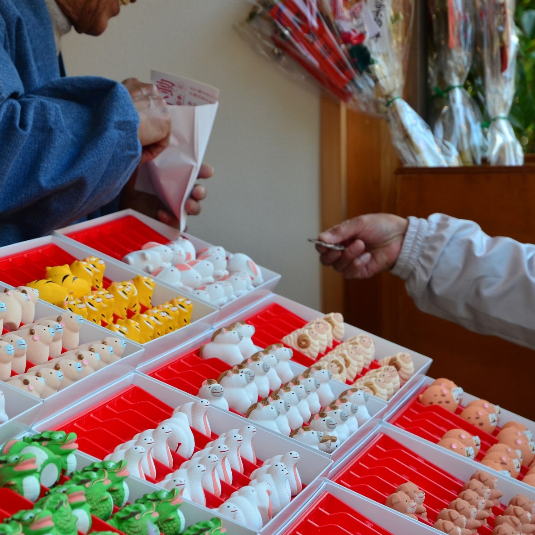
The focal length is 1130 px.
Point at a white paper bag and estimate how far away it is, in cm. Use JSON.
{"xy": [182, 141], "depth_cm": 155.5}
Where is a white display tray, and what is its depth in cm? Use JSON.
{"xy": [39, 313], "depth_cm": 126.2}
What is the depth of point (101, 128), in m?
1.326
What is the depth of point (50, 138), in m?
1.287
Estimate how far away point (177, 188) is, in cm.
159.9
